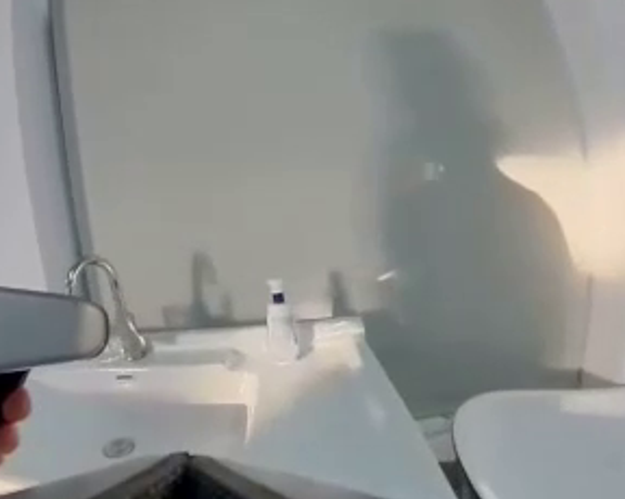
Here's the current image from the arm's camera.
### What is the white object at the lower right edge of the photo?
It is a smooth white surface with a rounded corner, which looks like a toilet lid.

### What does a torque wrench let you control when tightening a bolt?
How tightly it's turned

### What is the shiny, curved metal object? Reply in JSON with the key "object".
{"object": "faucet"}

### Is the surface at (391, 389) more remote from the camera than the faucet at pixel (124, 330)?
no

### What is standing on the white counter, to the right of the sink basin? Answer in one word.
Bottle

